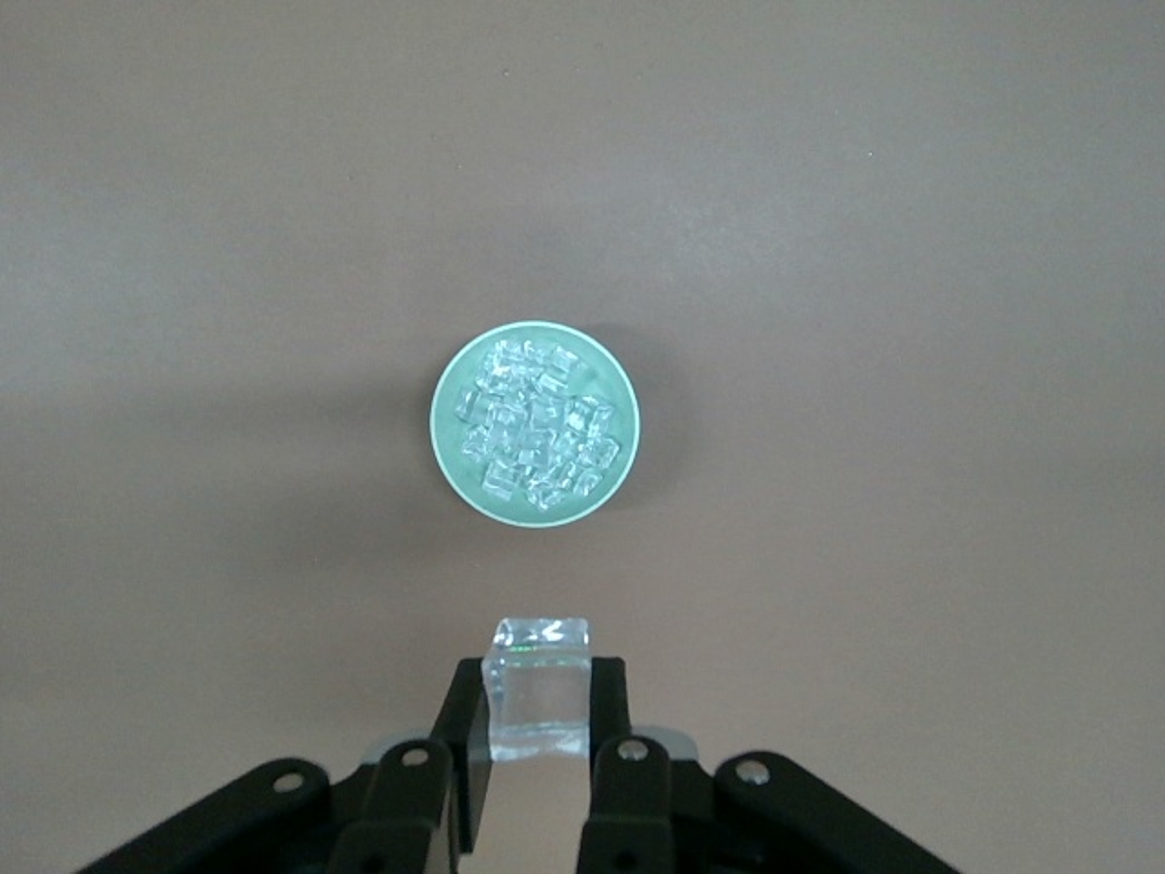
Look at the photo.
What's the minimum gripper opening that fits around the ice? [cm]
Approx. 10.5 cm.
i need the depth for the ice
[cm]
Approx. 48.1 cm.
